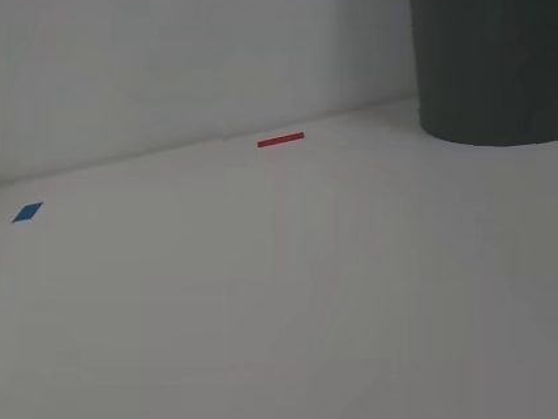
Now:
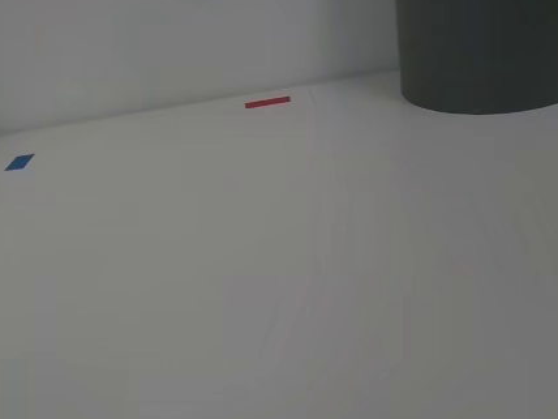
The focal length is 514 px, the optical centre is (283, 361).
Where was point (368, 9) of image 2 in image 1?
[382, 40]
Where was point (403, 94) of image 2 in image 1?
[422, 126]
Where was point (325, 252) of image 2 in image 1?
[354, 306]
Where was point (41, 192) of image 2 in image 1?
[48, 243]
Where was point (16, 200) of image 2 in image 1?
[23, 253]
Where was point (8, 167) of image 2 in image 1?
[16, 217]
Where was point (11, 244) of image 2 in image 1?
[16, 303]
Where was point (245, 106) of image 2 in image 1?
[258, 145]
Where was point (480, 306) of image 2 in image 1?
[539, 369]
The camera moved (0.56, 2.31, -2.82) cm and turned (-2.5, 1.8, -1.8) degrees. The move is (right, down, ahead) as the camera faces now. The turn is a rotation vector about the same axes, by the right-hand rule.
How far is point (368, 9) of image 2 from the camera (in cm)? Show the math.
In image 1: (382, 40)
Lens distortion: small
Corrected for the turn = (382, 40) rotated by (2.5, -1.8, 1.8) degrees = (379, 13)
Disparity in x = 379 - 368 = 11 px
Pixels from centre = 379 - 283 = 96 px
Depth = (focal length * move right - pixels from centre * move ahead) / disparity = (514 * 0.56 - 96 * (-2.82)) / 11 = (287.84 - (-270.72)) / 11 = 558.56 / 11 = 50.8 cm
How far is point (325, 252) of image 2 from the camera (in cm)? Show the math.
In image 1: (354, 306)
Lens distortion: small
Corrected for the turn = (354, 306) rotated by (2.5, -1.8, 1.8) degrees = (340, 285)
Disparity in y = 285 - 252 = 33 px
Pixels from centre = 285 - 361 = -76 px
Depth = (focal length * move down - pixels from centre * move ahead) / disparity = (514 * 2.31 - (-76) * (-2.82)) / 33 = (1187.34 - 214.32) / 33 = 973.02 / 33 = 29.5 cm
